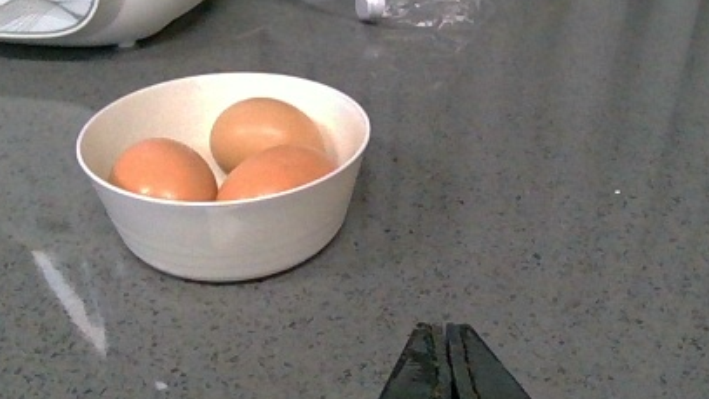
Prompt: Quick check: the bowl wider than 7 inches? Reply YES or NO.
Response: NO

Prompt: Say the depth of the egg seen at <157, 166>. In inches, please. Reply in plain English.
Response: Close to 10.5 inches.

